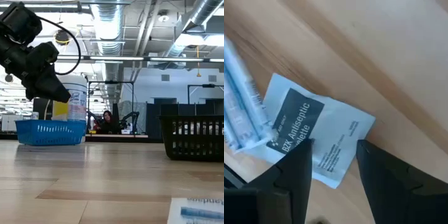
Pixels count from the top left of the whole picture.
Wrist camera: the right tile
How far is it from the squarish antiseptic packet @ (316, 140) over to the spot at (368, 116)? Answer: 29 millimeters.
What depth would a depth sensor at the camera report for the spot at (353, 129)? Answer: 101 millimeters.
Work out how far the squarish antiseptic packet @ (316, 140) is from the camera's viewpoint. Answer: 105 millimeters.
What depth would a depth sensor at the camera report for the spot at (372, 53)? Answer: 91 millimeters.
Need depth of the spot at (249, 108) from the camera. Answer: 102 millimeters.
